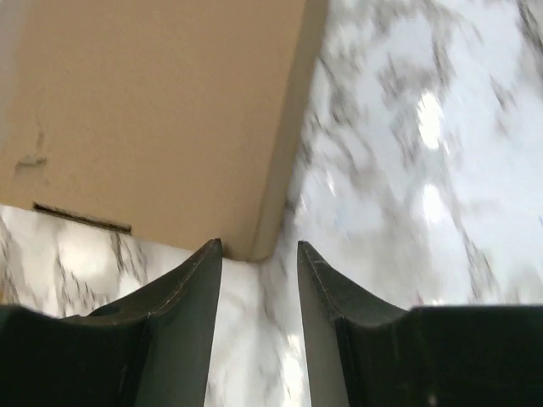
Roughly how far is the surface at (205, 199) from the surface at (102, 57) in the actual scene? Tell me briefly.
I get 97 millimeters.
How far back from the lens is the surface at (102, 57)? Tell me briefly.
Looks like 176 millimeters.
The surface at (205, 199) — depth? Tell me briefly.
Approximately 164 millimeters.
